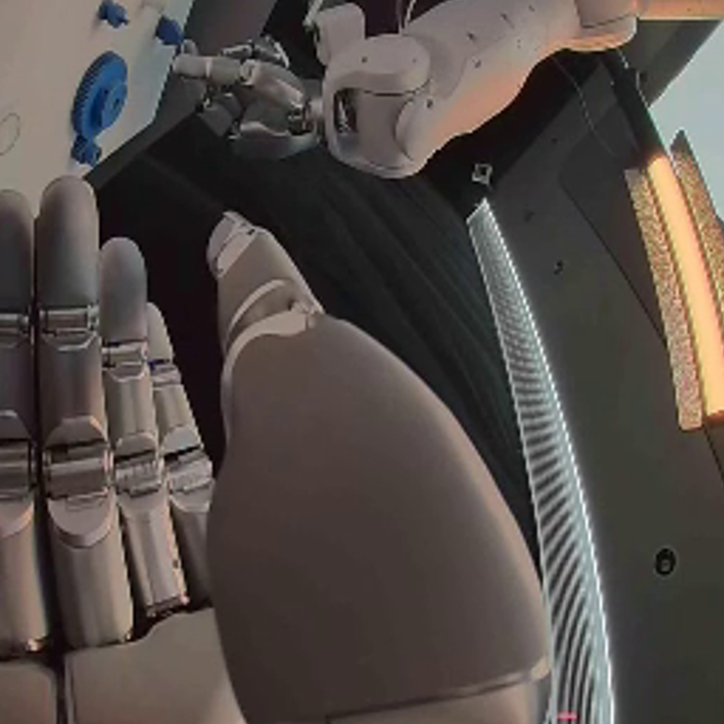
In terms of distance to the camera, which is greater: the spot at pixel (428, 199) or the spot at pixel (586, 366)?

The spot at pixel (428, 199)

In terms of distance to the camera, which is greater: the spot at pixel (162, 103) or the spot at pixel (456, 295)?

The spot at pixel (456, 295)

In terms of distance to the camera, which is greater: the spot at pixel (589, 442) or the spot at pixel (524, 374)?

The spot at pixel (524, 374)

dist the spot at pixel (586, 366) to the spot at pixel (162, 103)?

1.73 metres

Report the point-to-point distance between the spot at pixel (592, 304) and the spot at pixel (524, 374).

0.43 metres

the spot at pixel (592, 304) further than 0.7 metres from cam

Yes

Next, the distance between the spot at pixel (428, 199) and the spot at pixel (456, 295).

0.76 metres

